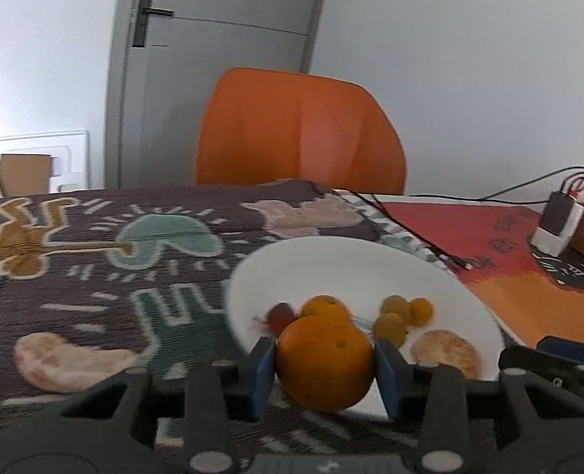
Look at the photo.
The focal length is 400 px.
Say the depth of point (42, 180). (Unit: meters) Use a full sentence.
Along the camera's viewing axis, point (42, 180) is 1.364 m out.
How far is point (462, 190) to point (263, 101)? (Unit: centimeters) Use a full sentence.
In the real scene, point (462, 190) and point (263, 101) are separated by 59.7 cm, point to point.
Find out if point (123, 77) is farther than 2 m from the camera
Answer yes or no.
no
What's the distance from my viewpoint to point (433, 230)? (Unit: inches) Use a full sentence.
The camera sees point (433, 230) at a depth of 21.1 in.
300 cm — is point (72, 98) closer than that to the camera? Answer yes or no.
yes
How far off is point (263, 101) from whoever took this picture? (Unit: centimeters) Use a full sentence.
In this image, the depth of point (263, 101) is roughly 76.9 cm.
